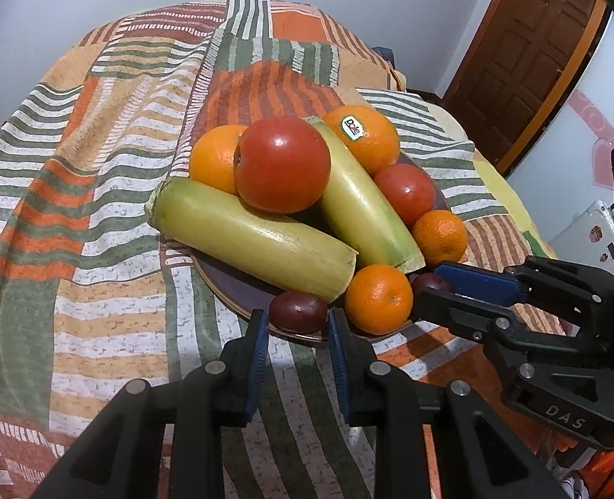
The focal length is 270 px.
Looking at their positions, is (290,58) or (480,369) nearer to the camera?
(480,369)

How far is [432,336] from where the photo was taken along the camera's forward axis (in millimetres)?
150

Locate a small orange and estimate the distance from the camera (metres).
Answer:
(379, 299), 0.115 metres

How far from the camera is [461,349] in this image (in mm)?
147

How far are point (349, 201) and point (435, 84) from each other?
2.29 metres

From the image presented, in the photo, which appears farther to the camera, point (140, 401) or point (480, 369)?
point (480, 369)

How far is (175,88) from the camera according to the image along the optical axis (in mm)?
225

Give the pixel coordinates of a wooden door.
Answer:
[531,55]

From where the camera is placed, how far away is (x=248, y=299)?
134 millimetres

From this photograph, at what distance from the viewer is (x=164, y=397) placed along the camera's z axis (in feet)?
0.21

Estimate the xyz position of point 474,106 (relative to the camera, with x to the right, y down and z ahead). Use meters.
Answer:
(1.260, -1.062, 1.504)

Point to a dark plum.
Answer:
[298,312]

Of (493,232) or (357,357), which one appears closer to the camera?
(357,357)

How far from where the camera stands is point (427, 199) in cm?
15.9

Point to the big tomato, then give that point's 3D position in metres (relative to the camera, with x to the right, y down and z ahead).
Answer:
(281,164), at (-0.010, -0.035, 0.108)

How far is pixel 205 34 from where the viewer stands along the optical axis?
0.33m

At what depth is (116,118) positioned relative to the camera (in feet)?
0.69

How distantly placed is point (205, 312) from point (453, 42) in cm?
226.4

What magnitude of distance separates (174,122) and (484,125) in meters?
2.07

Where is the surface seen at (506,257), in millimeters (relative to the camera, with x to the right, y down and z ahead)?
(199, 8, 213)

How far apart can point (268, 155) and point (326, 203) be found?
5.2 centimetres

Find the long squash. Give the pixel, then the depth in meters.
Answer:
[252, 238], 0.124 meters
